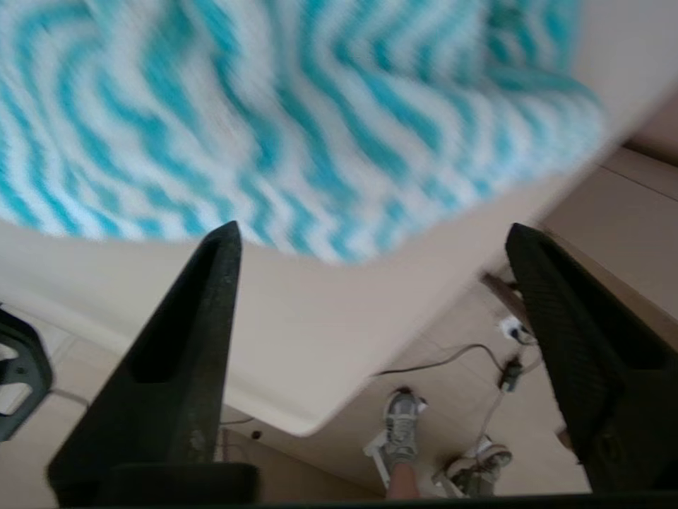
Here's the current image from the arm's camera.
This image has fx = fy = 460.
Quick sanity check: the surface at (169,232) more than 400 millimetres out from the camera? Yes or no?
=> no
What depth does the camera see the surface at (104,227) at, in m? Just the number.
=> 0.19
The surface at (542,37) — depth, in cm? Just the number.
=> 22
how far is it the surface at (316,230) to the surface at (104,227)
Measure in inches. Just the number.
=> 3
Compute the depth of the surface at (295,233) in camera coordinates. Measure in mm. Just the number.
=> 199
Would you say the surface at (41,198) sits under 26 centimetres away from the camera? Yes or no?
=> yes
